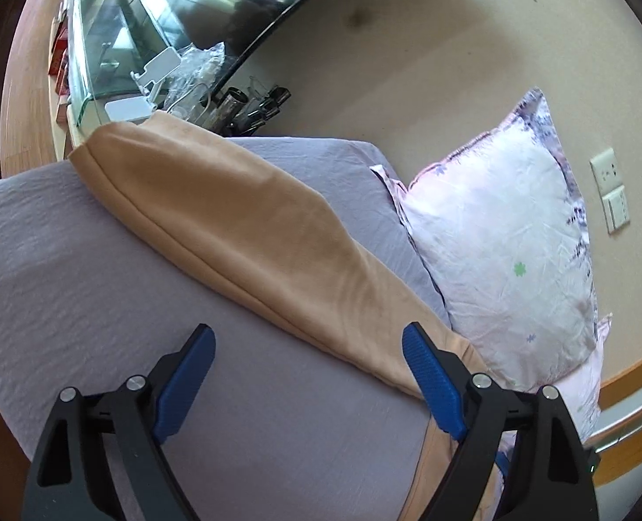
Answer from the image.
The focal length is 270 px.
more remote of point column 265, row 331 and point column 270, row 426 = Point column 265, row 331.
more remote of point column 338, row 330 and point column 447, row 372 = Point column 338, row 330.
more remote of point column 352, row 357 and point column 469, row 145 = Point column 469, row 145.
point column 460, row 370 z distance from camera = 77 mm.
